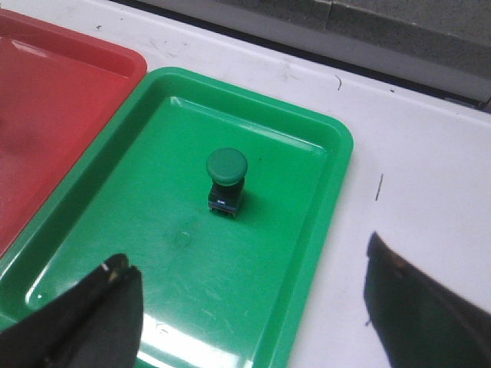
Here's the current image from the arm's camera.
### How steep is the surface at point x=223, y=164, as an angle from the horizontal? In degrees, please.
1

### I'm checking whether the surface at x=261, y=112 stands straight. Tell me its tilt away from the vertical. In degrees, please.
15

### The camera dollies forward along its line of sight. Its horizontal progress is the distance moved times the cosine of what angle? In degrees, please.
59

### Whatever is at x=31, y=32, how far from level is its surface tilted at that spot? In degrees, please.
70

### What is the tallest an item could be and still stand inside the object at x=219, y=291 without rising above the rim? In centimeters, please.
3.1

